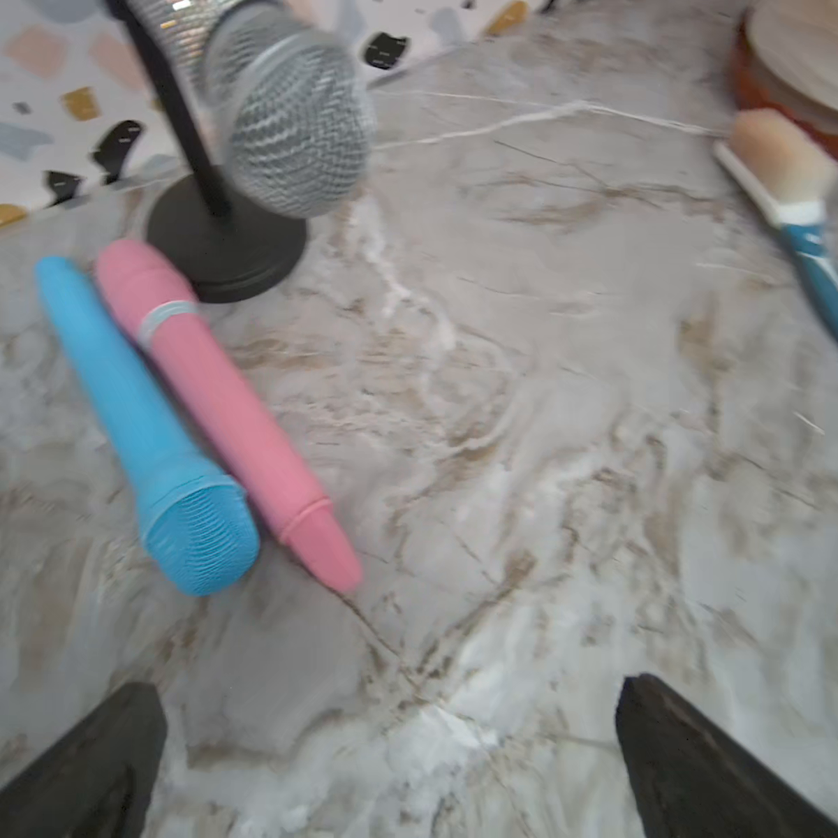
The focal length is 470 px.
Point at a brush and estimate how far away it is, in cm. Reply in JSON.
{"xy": [770, 155], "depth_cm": 31.0}
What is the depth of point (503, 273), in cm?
31.0
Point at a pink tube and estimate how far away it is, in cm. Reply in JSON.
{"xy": [146, 292], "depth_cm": 25.7}
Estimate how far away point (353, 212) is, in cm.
33.6
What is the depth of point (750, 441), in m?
0.259
